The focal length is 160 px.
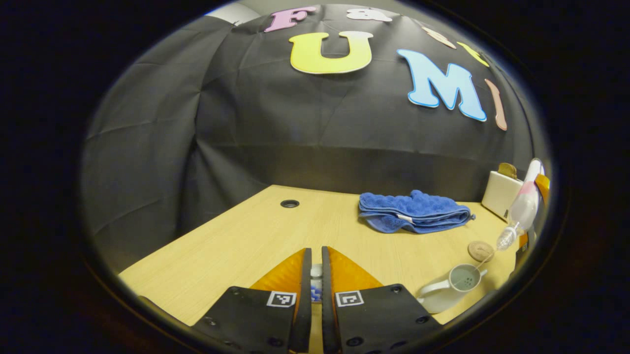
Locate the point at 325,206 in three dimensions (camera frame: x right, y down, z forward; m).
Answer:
(0.028, 0.090, 0.470)

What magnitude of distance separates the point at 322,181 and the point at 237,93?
53.2 cm

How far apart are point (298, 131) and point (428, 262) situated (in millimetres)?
557

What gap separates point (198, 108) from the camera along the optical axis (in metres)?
0.517

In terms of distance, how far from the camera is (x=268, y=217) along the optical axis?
15.65 inches

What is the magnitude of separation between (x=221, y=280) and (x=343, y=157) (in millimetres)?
496

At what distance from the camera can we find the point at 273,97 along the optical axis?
19.00 inches

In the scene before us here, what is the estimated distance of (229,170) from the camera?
24.00 inches

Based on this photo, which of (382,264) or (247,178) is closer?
(382,264)

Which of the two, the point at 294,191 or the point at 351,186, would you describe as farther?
the point at 294,191

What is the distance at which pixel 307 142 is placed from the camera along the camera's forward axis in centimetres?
52.1

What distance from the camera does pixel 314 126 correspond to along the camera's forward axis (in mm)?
499

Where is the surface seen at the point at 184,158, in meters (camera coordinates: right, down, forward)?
(-0.585, -0.111, 0.513)

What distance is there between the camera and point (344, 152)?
0.501 metres

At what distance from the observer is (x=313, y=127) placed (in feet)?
1.641

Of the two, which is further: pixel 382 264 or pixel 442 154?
pixel 442 154

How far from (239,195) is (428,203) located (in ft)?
2.404

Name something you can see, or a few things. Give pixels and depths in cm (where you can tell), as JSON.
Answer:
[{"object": "folded blue towel", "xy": [413, 211], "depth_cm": 35.2}, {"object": "white box", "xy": [502, 193]}, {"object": "teapot lid", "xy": [316, 272]}, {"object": "wooden table", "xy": [236, 246], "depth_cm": 26.1}, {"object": "round wooden coaster", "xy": [480, 250]}, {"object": "bottle", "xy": [522, 211]}]
